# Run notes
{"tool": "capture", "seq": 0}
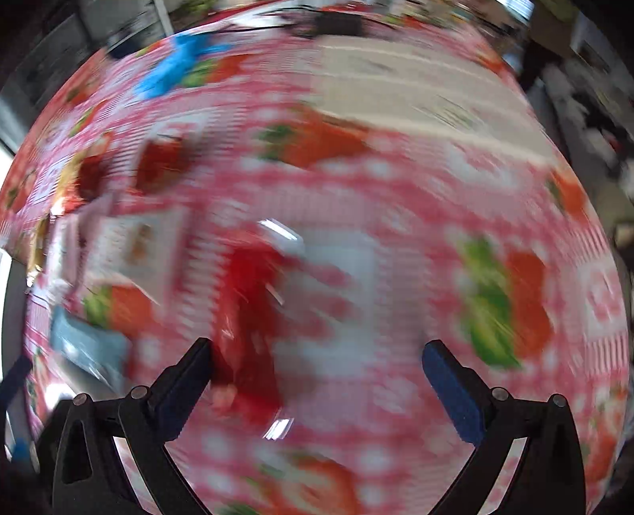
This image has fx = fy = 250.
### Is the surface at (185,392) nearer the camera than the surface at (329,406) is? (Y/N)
Y

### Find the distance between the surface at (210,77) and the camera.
196 millimetres

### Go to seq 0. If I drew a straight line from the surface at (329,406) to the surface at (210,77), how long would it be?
307 millimetres

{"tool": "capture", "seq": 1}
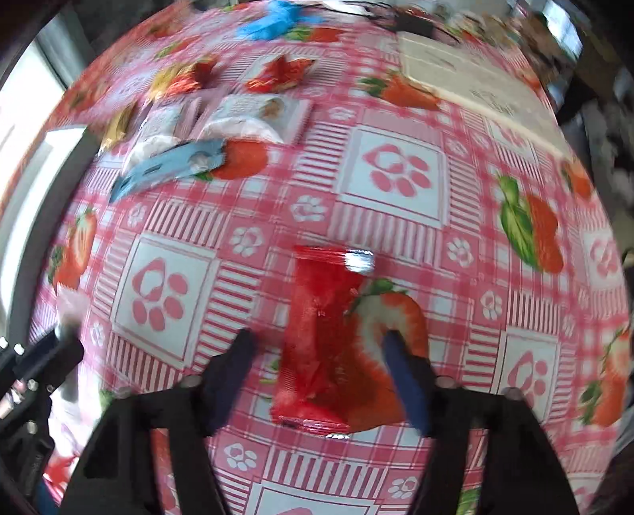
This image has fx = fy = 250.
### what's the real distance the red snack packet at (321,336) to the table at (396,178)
117 millimetres

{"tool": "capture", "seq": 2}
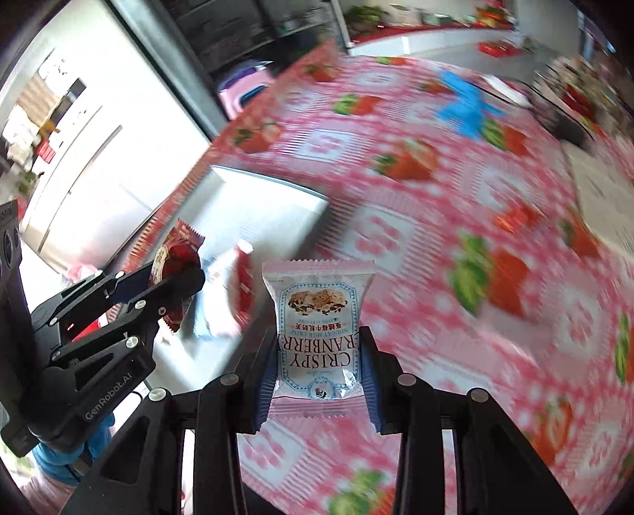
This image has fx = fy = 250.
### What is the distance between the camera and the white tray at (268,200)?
285 millimetres

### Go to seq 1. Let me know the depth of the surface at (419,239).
144 millimetres

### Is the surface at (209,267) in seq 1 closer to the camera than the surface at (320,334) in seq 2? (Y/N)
N

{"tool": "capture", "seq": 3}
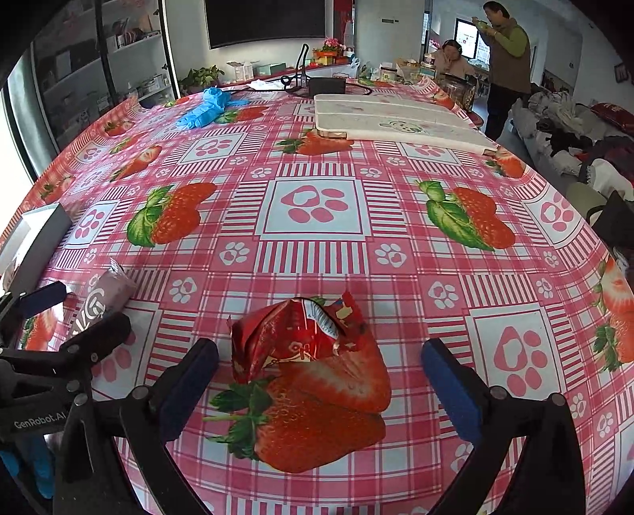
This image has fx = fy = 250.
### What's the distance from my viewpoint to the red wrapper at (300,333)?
94 millimetres

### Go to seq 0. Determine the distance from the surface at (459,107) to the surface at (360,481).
284 millimetres

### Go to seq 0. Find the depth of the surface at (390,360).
107 millimetres

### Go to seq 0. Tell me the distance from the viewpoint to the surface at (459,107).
165 millimetres

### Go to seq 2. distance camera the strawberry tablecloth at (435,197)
245 millimetres

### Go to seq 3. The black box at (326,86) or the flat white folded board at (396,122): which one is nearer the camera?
The flat white folded board

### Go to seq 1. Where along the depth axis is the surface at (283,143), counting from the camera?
165 millimetres

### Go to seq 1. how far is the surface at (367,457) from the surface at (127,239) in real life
215 millimetres

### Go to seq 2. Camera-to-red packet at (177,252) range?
143 millimetres

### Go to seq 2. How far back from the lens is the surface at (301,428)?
173 millimetres

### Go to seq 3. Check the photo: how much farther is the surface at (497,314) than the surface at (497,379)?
25 millimetres

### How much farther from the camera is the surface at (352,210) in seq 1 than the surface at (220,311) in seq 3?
23 millimetres

